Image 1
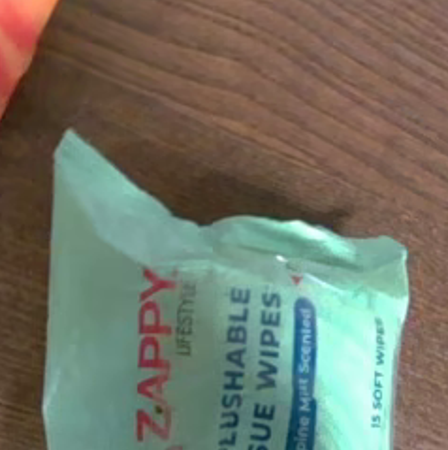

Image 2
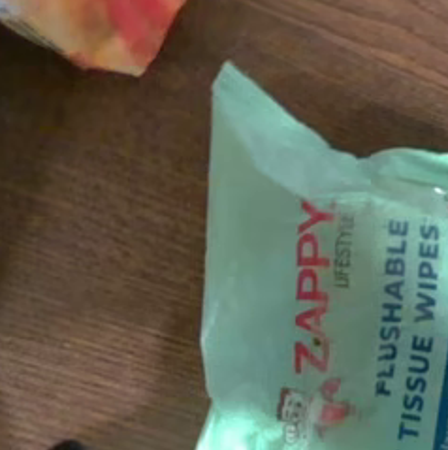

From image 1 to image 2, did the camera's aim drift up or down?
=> down
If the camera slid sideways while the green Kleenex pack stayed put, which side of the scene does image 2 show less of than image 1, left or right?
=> right
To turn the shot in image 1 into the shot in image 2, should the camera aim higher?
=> no
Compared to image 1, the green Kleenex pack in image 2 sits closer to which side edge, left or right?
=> right
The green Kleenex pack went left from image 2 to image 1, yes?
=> yes
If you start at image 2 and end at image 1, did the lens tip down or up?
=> up
